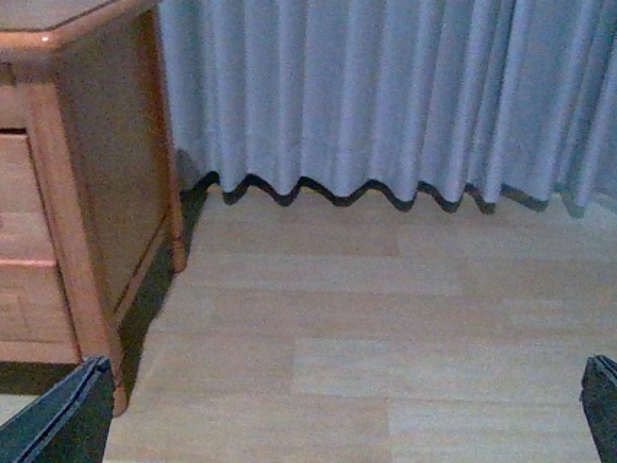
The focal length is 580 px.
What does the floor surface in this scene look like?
The floor is covered with pale, wood-look planks.
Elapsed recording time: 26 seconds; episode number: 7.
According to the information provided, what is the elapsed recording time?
26 seconds
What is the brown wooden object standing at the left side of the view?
It is a piece of furniture with drawers, such as a dresser or cabinet.
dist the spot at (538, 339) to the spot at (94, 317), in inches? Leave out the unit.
27
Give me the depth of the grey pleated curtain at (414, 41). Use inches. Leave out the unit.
42
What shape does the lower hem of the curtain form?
A wavy line
